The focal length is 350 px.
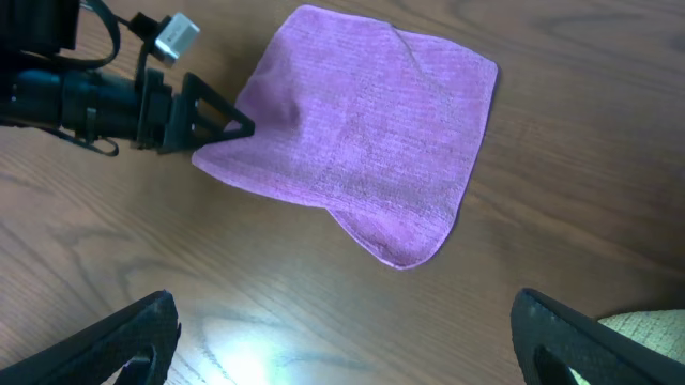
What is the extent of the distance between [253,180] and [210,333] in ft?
0.552

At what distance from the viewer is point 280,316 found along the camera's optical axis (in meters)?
0.348

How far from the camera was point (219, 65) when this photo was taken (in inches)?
18.49

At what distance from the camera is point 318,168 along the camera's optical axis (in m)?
0.392

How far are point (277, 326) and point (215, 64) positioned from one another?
35.0 centimetres

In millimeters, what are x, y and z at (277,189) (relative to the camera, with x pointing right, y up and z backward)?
(-69, 1, -392)

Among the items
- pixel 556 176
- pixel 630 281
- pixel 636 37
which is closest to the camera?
pixel 630 281

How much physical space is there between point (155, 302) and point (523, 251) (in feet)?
1.080

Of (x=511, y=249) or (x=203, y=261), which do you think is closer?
(x=511, y=249)

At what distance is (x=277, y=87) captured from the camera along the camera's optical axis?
0.439m

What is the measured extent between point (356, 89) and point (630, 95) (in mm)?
290

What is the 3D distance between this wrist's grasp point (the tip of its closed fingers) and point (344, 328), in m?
0.258

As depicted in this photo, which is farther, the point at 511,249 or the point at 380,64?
the point at 380,64

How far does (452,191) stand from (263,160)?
0.213 metres

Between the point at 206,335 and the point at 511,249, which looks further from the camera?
the point at 206,335

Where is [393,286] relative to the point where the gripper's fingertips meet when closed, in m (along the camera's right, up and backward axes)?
(0.053, -0.058, -0.244)

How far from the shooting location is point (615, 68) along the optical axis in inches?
14.62

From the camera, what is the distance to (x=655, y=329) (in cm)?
26.7

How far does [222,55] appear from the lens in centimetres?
47.5

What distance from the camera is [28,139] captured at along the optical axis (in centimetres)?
48.7

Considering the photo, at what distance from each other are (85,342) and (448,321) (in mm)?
309

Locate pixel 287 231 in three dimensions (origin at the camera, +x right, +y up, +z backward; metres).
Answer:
(-0.056, -0.044, -0.376)

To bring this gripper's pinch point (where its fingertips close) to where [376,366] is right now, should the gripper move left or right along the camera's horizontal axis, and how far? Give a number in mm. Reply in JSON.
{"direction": "right", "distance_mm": 34}

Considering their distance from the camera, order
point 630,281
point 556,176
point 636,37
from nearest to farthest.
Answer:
1. point 630,281
2. point 556,176
3. point 636,37

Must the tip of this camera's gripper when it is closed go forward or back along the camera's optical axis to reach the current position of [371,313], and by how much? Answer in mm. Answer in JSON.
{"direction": "forward", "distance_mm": 239}

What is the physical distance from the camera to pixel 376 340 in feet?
1.068

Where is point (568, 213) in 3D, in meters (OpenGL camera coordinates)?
(0.221, -0.022, -0.332)
